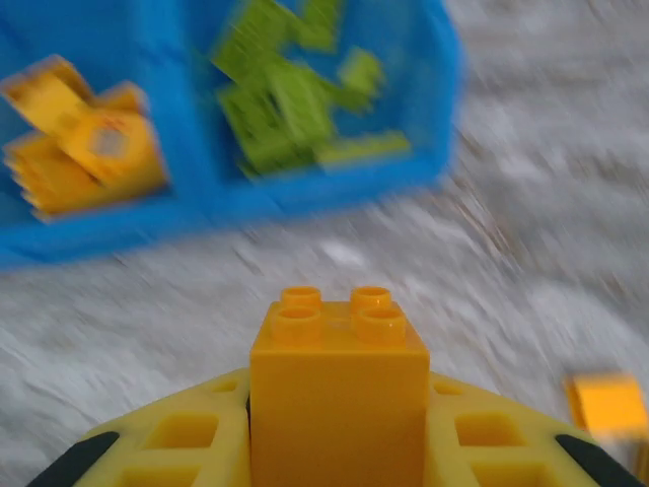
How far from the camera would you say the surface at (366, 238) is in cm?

Roughly 28.9 centimetres

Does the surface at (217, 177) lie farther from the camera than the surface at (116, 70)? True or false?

False

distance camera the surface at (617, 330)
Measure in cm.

Roughly 27.3 centimetres

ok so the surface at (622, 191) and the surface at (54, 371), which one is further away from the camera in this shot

The surface at (622, 191)

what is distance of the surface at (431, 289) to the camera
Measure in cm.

Roughly 27.9 centimetres

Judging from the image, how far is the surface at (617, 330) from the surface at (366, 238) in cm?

Roughly 18.5 centimetres

